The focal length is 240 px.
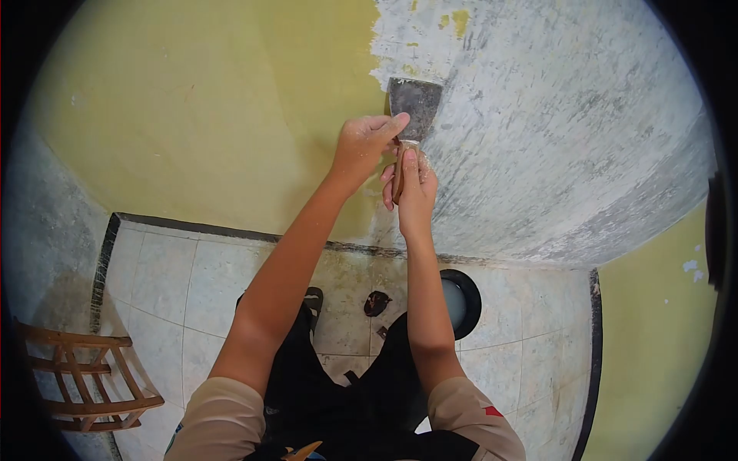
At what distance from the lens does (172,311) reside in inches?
29.13

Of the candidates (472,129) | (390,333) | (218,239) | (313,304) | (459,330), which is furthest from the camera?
(218,239)

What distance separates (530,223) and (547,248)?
1.067 feet

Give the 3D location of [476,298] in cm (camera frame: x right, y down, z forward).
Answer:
(38.0, 23.0, 71.4)

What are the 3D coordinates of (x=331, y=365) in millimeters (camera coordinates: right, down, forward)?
(-120, 501, 769)

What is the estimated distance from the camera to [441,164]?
1.428 feet

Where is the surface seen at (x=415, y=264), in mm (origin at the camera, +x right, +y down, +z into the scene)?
(82, 54, 374)

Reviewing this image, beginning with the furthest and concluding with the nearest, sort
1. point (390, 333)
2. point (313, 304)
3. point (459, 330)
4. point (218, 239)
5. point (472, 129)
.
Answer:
point (218, 239) > point (313, 304) > point (459, 330) > point (390, 333) > point (472, 129)

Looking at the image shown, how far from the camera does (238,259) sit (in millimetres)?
870

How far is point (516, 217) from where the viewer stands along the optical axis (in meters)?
0.588

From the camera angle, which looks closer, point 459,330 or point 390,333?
point 390,333

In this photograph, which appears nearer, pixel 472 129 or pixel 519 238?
pixel 472 129

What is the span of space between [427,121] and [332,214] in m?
0.191

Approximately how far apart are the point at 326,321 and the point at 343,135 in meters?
0.726

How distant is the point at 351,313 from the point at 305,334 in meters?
0.445

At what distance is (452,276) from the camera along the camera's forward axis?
29.66 inches

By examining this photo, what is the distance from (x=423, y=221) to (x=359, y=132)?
0.515ft

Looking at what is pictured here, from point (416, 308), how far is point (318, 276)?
58.0cm

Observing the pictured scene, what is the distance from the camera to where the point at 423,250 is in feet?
1.176

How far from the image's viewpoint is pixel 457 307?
2.408ft

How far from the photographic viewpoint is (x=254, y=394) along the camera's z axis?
20.1 centimetres

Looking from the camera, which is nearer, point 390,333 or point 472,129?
point 472,129

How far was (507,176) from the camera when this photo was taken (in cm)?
43.8
